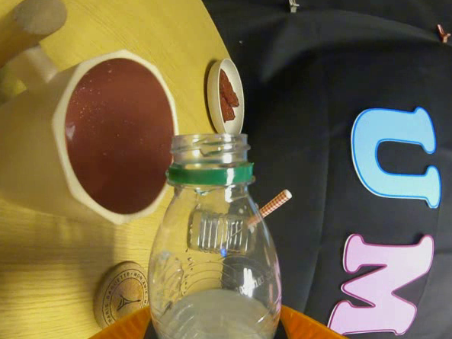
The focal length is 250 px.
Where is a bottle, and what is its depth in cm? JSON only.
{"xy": [215, 261], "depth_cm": 8.5}
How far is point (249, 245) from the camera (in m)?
0.09
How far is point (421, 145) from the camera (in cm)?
56.6
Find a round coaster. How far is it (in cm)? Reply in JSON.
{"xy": [120, 293], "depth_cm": 21.8}
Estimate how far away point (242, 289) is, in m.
0.09
